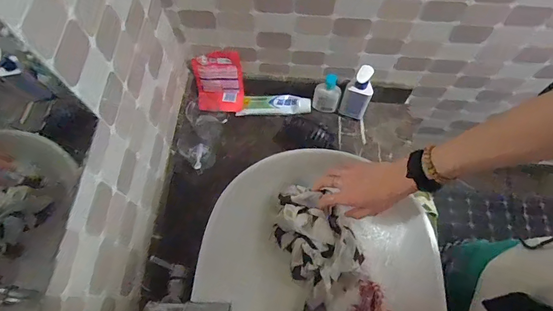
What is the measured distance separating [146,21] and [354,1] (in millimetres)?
366

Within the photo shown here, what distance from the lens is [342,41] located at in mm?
720

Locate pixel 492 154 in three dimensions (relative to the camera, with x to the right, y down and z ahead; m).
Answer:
(0.261, -0.001, 0.424)

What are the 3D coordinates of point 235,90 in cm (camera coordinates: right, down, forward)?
(-10.0, -16.0, 85.8)

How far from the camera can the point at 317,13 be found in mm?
653

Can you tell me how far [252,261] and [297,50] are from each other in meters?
0.444

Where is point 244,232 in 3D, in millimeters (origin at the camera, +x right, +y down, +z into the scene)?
(-63, 150, 680)

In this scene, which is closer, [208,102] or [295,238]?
[295,238]

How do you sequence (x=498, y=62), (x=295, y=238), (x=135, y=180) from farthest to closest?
(x=498, y=62) → (x=295, y=238) → (x=135, y=180)

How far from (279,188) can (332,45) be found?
31.8 centimetres

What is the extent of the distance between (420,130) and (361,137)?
276 millimetres

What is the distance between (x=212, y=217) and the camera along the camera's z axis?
66.8 cm

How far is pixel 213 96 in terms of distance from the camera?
0.854 m

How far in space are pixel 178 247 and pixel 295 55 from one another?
0.477 meters

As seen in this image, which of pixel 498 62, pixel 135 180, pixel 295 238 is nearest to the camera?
pixel 135 180

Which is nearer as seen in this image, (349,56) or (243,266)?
(243,266)

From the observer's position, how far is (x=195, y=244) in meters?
0.736

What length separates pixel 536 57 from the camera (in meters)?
0.704

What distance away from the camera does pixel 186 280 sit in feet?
2.149

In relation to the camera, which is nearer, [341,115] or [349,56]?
[349,56]

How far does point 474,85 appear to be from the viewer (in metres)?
0.814

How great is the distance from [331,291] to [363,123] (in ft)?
1.301

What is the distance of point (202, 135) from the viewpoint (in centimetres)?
81.0
